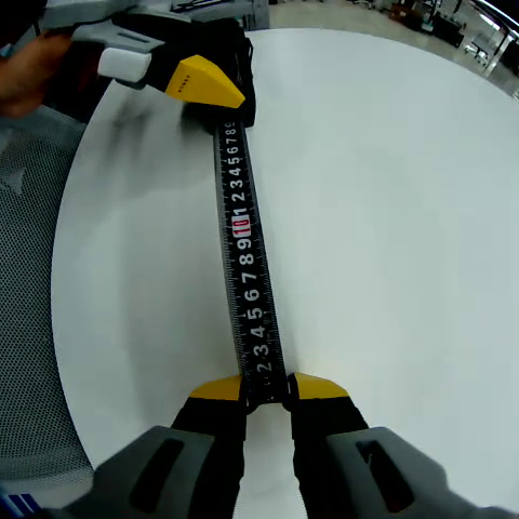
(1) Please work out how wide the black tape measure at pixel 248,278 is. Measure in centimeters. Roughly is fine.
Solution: ~2 centimeters
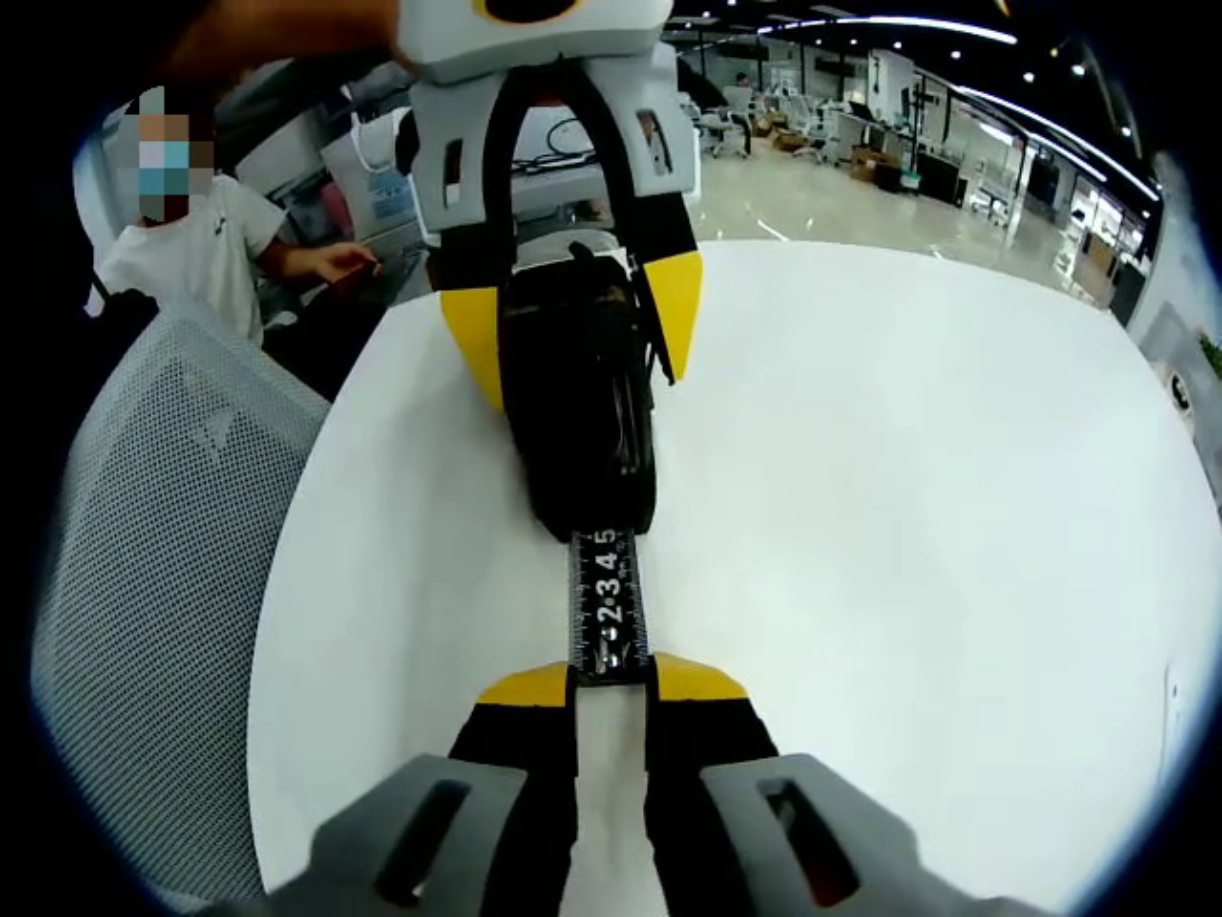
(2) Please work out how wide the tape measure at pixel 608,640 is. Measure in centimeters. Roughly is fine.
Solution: ~2 centimeters
